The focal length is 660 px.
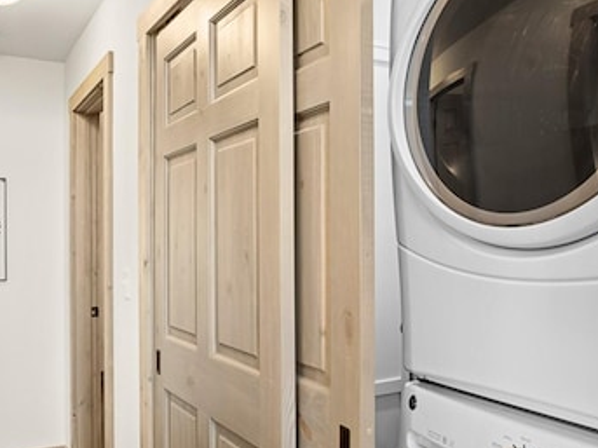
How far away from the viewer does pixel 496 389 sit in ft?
2.95

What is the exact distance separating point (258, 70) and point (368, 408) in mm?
807

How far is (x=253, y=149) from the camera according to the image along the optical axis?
1.60 m

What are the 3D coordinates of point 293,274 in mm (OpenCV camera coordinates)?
(-12, 112, 1441)

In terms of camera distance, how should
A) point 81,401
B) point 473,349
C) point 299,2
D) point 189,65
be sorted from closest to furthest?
point 473,349
point 299,2
point 189,65
point 81,401

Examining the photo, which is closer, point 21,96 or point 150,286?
point 150,286

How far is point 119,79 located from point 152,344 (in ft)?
3.92

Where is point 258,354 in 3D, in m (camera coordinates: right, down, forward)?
(-0.10, 0.31, 1.55)

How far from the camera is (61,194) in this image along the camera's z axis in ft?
13.4

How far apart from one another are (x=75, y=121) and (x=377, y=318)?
3074 mm

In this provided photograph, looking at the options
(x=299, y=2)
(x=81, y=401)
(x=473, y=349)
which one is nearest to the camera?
(x=473, y=349)

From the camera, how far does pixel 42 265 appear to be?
405 centimetres

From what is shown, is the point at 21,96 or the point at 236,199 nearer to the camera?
the point at 236,199

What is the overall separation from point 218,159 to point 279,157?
400 mm

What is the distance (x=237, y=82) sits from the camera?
168 cm

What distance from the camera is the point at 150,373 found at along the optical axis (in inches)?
90.3

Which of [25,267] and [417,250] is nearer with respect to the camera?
[417,250]

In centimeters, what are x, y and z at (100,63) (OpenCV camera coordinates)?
(-92, -74, 305)

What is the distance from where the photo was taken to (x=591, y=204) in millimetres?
763

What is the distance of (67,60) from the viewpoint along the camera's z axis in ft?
13.1

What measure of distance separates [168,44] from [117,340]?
1366 mm

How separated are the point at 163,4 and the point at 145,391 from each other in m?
1.33

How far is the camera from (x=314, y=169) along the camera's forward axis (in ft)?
4.55
